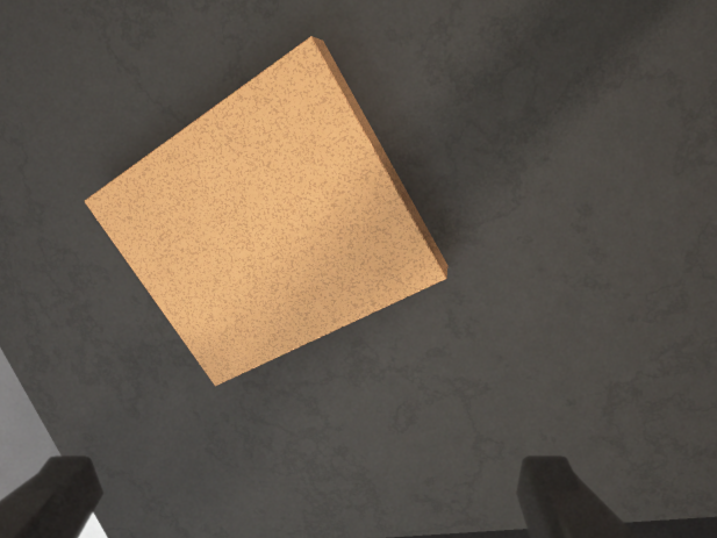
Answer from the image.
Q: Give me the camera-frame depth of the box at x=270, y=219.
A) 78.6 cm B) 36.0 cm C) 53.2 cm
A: B)
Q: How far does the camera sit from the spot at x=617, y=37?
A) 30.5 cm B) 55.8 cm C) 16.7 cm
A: A)
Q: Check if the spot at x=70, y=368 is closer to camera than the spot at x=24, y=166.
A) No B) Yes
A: A)
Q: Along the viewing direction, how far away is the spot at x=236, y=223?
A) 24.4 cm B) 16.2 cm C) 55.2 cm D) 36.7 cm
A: D)
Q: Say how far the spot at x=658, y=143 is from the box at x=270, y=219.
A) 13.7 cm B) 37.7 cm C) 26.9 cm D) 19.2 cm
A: C)
